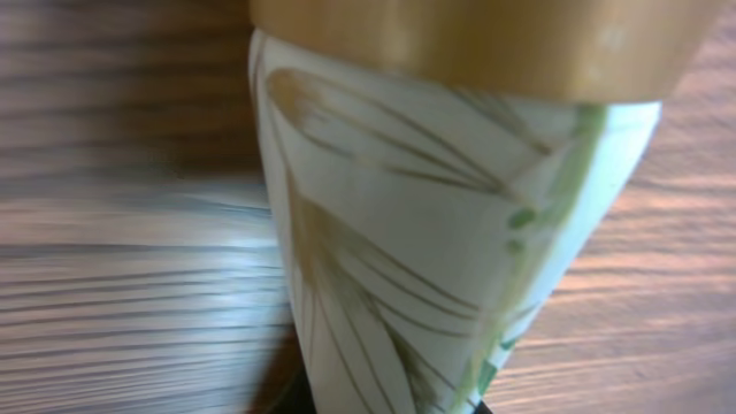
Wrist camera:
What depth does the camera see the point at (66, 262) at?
9.5 cm.
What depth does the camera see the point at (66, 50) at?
7.5 cm.
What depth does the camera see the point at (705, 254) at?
14.6 cm.
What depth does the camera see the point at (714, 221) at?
13.8 cm.
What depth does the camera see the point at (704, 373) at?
19.0 cm.
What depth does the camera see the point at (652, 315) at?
15.8 cm.
